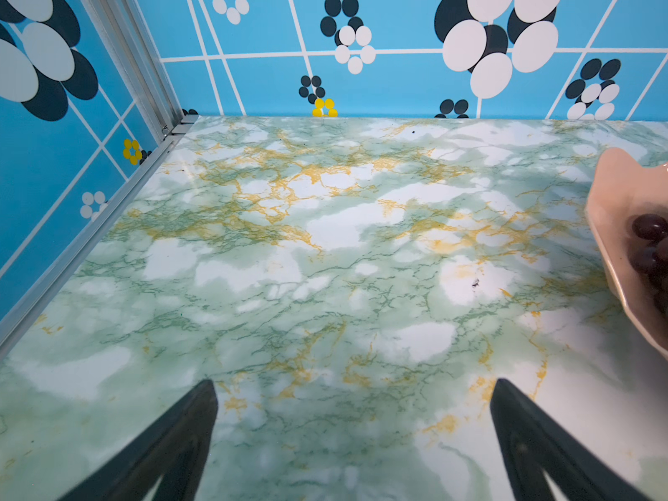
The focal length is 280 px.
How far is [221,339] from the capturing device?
0.20 m

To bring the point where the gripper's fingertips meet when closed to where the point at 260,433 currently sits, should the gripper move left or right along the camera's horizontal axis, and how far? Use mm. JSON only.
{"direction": "left", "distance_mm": 46}

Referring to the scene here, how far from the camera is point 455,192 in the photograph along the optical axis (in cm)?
27.6

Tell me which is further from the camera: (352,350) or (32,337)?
(32,337)

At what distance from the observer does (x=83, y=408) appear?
18.0 cm

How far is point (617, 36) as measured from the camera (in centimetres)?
31.9

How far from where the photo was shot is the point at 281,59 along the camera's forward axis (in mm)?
377

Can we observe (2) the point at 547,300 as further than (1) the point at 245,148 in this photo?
No

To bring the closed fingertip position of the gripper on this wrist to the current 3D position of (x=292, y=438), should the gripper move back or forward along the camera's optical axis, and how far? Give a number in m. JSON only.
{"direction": "forward", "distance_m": 0.065}

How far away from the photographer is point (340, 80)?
0.39 m

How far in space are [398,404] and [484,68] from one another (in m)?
0.41

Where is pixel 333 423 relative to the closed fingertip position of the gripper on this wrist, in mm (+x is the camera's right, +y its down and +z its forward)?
(-5, 46, 67)

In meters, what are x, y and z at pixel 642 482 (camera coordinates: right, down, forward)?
(0.154, 0.109, 0.137)

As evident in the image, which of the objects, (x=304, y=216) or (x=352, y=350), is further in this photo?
(x=304, y=216)

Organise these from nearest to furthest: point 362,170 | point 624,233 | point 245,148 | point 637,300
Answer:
point 637,300
point 624,233
point 362,170
point 245,148

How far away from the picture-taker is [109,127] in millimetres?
362

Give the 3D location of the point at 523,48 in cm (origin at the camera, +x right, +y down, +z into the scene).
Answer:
(25.0, -25.0, 34.0)

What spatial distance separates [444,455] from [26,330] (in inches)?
11.28

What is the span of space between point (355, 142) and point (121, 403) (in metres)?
0.30

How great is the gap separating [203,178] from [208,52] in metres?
0.20

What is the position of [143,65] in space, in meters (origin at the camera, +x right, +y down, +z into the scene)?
(-0.253, -0.231, 0.377)

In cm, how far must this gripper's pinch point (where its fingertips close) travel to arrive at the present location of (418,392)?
9.3

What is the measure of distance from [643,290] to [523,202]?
110 millimetres

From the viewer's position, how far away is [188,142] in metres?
0.36

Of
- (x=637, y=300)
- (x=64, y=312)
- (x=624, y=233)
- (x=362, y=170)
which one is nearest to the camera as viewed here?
(x=637, y=300)

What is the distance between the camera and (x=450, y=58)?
356mm

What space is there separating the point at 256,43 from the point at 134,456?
0.43m
